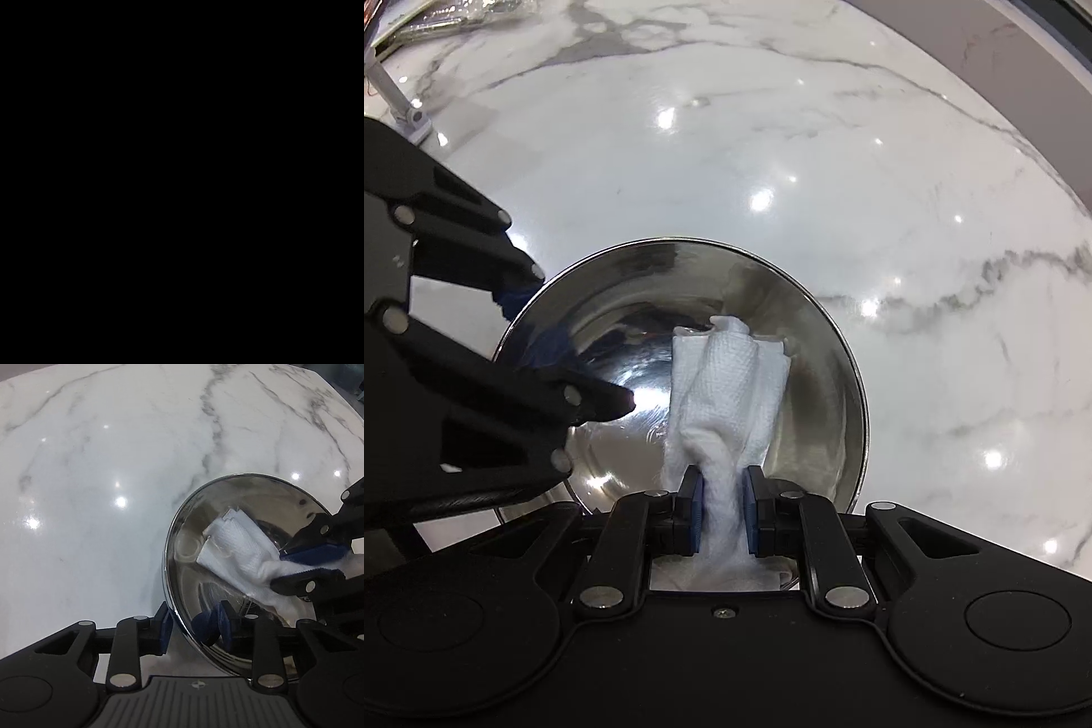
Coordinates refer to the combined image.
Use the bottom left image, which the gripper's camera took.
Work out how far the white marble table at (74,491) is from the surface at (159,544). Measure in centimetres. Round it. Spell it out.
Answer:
Nine centimetres.
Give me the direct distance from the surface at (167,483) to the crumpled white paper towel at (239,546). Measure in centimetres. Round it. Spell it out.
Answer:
Ten centimetres.
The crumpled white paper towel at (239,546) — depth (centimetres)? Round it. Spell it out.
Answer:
Sixteen centimetres.
